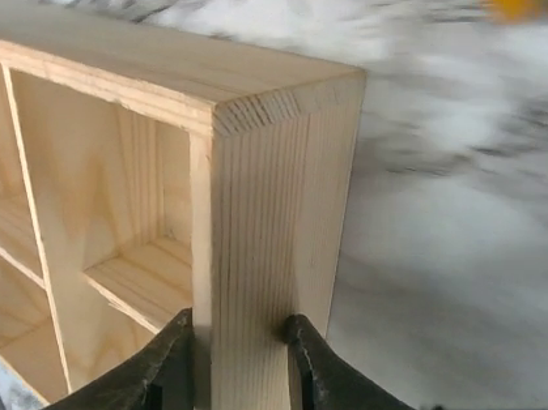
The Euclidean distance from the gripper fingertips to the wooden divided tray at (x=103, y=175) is 7 centimetres.
